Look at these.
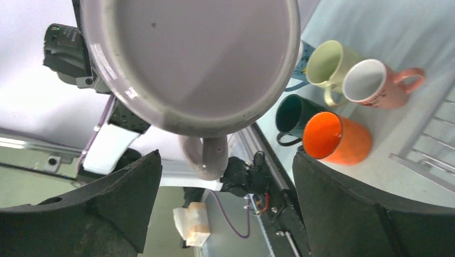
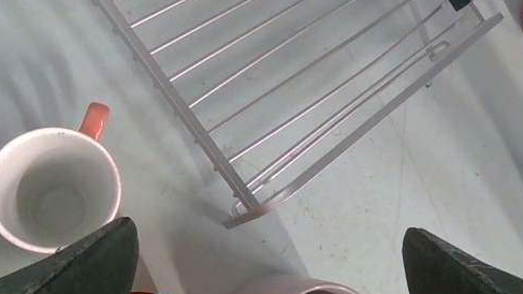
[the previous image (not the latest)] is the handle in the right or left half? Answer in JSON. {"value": "right"}
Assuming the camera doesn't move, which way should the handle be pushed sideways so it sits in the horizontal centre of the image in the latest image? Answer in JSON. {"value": "right"}
